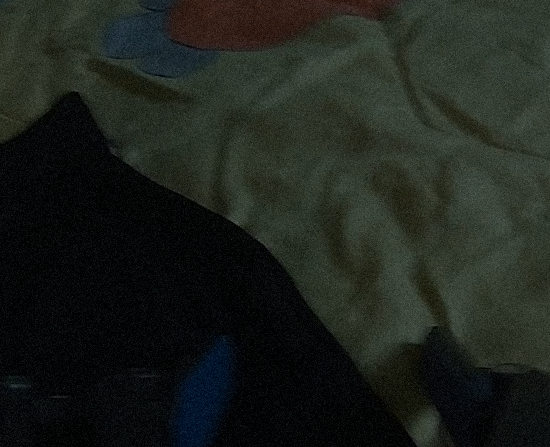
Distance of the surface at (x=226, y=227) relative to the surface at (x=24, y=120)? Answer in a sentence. The Euclidean distance from the surface at (x=24, y=120) to the surface at (x=226, y=227) measures 5.7 inches.
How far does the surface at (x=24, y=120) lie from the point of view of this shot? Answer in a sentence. Looking through the camera, the surface at (x=24, y=120) is about 10.3 inches away.
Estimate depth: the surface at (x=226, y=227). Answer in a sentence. Measured from the camera, the surface at (x=226, y=227) is 6.9 inches away.
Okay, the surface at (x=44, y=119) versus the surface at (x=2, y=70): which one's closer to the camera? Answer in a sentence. Between the surface at (x=44, y=119) and the surface at (x=2, y=70), the one closer to the camera is the surface at (x=44, y=119).
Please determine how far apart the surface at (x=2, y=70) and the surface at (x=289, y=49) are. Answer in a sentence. The straight-line distance between the surface at (x=2, y=70) and the surface at (x=289, y=49) is 6.5 inches.
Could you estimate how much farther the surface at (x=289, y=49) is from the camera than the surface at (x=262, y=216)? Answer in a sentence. The depth gap between the surface at (x=262, y=216) and the farther surface at (x=289, y=49) is 2.2 inches.
